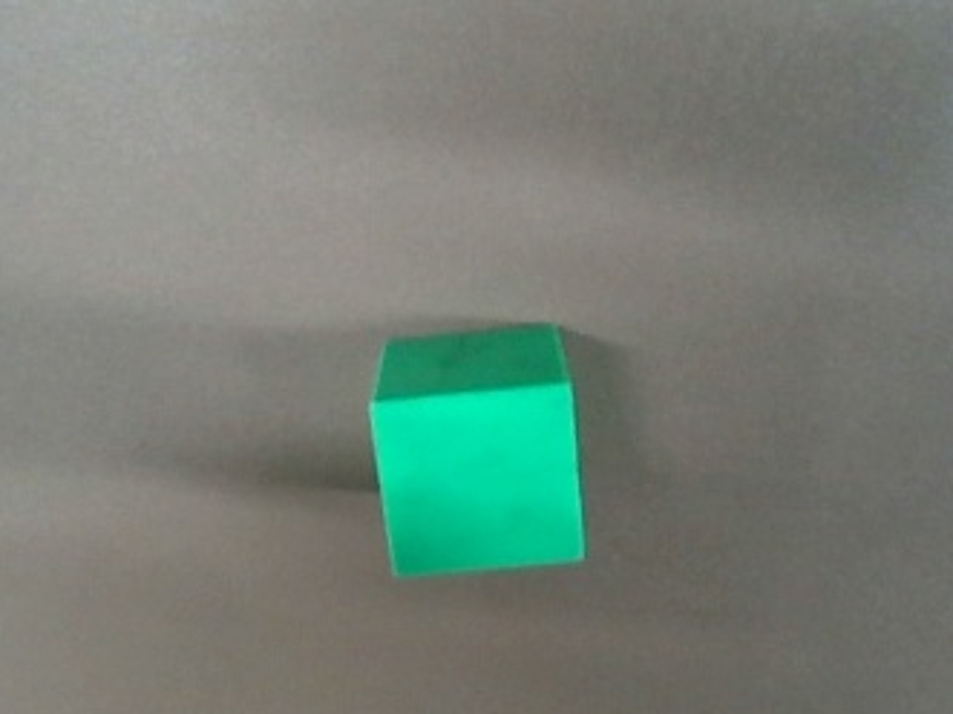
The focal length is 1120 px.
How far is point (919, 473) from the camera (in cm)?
23.3
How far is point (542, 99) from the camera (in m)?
0.21
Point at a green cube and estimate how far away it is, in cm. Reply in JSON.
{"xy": [479, 450], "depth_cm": 19.0}
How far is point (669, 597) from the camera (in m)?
0.24
